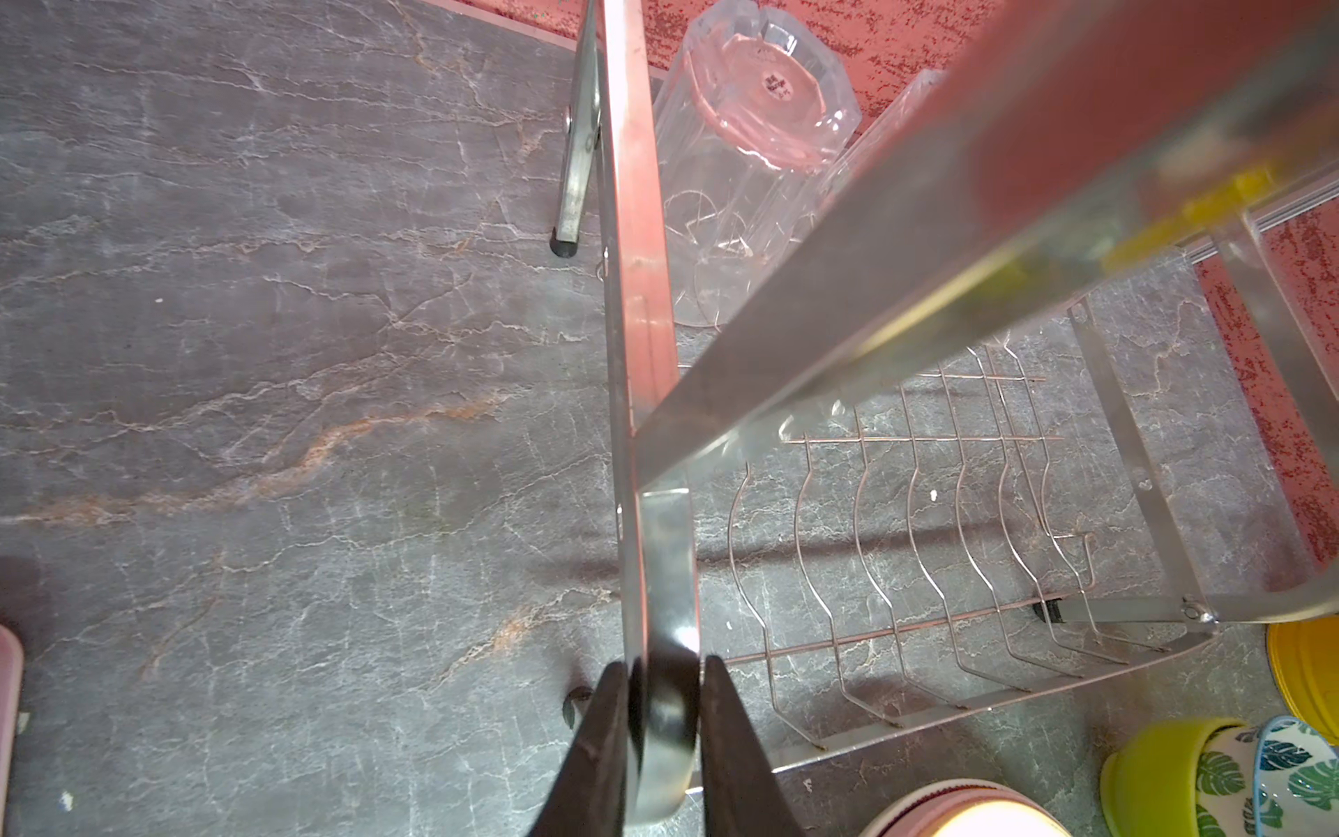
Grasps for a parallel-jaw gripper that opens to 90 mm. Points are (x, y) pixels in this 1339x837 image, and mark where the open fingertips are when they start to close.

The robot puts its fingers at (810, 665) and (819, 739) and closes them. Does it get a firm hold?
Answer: No

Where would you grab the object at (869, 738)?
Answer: [[859, 677], [884, 791]]

